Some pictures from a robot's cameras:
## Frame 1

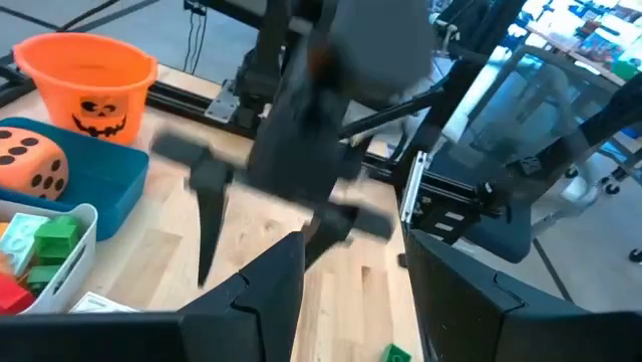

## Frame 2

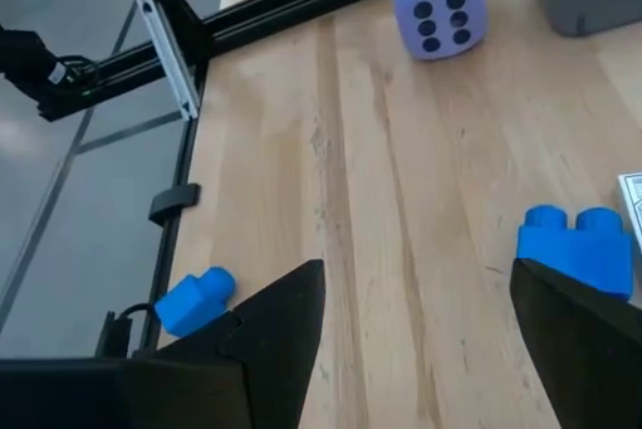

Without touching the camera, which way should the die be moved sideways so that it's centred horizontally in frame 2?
left

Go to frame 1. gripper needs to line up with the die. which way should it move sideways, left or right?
left

